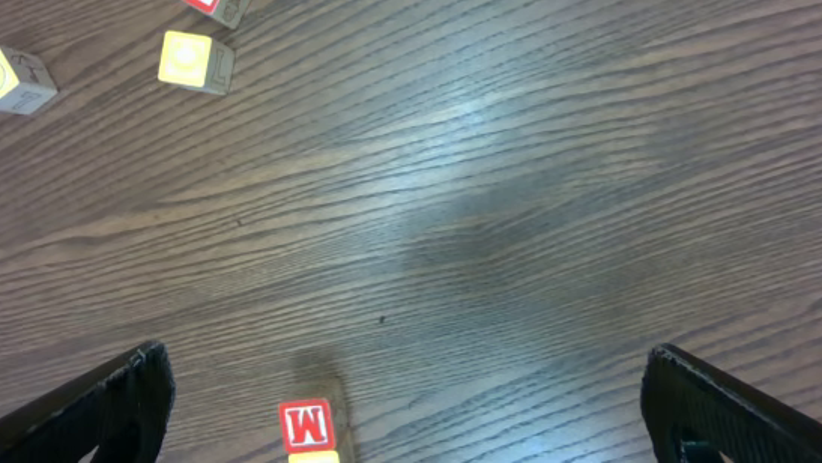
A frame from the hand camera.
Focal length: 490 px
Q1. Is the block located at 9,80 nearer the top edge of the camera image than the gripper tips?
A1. yep

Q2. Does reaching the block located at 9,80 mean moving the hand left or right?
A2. left

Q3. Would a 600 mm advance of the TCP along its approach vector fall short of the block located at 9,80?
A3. nope

